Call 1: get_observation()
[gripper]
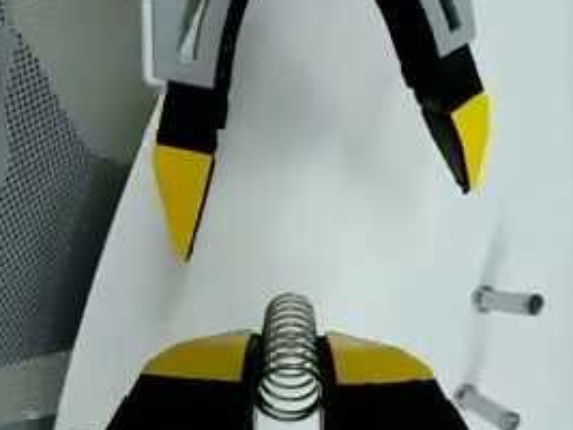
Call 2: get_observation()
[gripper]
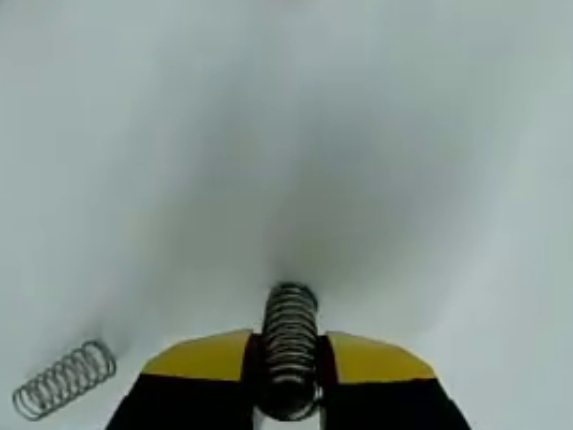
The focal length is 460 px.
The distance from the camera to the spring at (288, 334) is 4.6 inches.
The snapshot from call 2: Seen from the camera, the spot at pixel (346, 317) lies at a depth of 5.9 inches.
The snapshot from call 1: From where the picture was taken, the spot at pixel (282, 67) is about 10.5 inches away.
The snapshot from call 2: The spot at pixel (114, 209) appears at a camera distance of 5.7 inches.
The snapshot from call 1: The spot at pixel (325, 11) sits 10.8 inches from the camera.
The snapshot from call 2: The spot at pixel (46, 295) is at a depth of 6.0 inches.
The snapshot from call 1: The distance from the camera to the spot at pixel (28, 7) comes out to 8.1 inches.
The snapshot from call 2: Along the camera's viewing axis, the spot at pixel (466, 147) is 5.5 inches out.
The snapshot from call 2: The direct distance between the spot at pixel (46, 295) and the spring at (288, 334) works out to 3.8 inches.
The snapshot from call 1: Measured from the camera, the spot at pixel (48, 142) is 9.6 inches away.
